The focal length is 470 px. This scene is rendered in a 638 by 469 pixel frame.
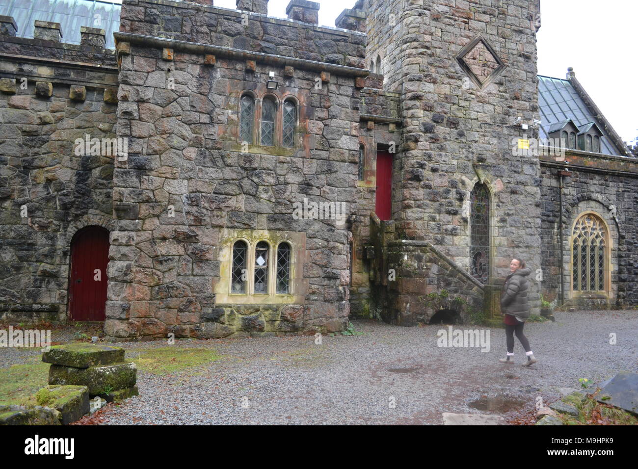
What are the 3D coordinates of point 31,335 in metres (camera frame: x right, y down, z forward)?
(-5.51, 1.93, 9.10)

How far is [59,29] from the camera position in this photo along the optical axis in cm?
1079

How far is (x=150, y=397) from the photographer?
5320mm

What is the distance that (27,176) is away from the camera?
33.9 feet

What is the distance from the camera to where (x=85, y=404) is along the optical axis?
460 cm

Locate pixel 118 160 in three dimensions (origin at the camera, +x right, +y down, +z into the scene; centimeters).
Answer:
(-372, -137, 880)

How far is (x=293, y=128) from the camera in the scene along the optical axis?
394 inches

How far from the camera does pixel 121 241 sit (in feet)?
28.6

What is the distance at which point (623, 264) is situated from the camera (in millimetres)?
17234

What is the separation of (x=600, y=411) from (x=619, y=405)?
0.59ft

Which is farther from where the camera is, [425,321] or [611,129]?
[611,129]

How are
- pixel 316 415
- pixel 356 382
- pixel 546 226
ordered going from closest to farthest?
pixel 316 415
pixel 356 382
pixel 546 226

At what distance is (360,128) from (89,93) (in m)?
6.65

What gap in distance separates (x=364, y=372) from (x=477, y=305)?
5.71 m

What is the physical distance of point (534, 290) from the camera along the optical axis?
44.0 feet

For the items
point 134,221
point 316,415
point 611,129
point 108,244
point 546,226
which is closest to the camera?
point 316,415

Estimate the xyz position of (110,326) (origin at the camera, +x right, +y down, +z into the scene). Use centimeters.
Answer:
(-375, 167, 855)

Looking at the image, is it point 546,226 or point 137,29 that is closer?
point 137,29

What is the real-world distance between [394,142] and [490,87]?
10.4 feet

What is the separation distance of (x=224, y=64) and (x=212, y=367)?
234 inches

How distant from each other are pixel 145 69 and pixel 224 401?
663 centimetres

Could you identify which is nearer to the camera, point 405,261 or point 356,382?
point 356,382

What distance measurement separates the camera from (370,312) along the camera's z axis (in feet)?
40.6
